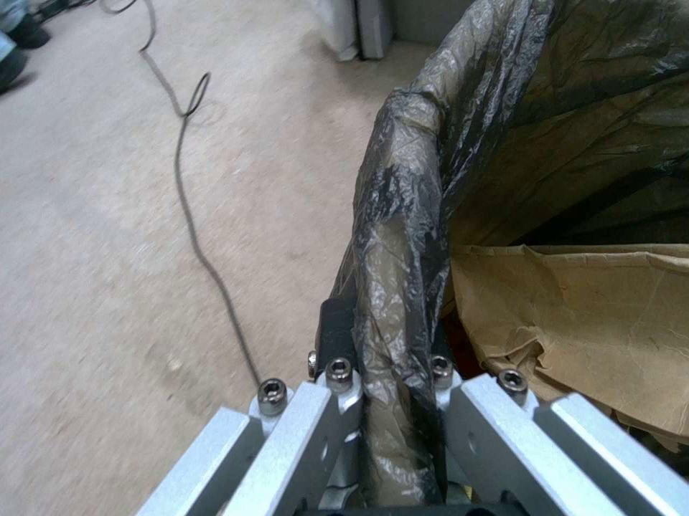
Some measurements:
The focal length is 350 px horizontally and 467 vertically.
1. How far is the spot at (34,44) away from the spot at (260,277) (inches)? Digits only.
49.3
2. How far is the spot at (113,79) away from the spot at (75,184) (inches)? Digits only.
12.8
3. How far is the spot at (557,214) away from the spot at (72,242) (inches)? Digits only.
33.6
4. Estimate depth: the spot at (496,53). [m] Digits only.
0.164
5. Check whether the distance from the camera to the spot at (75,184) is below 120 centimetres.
Yep.
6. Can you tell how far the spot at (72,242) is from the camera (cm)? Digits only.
71.8
